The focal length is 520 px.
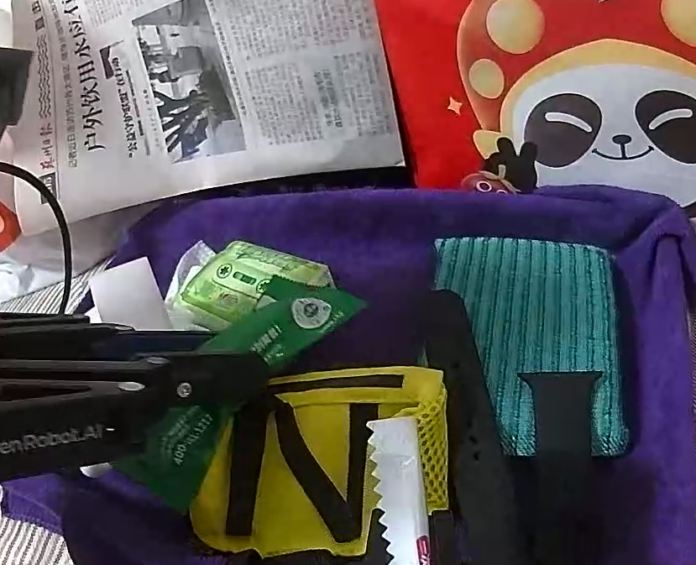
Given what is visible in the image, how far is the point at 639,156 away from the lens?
0.21 meters

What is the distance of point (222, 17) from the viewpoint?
0.26 m

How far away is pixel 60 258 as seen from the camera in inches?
15.15

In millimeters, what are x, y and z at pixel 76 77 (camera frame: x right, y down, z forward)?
(-190, -152, 307)

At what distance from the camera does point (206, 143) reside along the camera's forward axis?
312 mm

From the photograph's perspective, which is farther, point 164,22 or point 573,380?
point 164,22

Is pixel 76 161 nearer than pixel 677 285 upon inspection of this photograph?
No

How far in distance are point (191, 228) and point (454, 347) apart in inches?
8.25

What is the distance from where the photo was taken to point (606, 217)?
228 millimetres

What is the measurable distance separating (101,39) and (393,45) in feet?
0.65

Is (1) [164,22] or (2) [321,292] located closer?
(2) [321,292]

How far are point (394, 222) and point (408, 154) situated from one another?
0.04m

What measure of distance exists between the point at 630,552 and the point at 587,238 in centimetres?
15.3

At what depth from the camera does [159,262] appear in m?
0.34

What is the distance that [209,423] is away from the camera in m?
0.18

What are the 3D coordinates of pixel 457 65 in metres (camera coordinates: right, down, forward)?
(0.049, -0.108, 0.233)

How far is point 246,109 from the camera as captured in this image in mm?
292

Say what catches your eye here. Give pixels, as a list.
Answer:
- white sachet (401, 494)
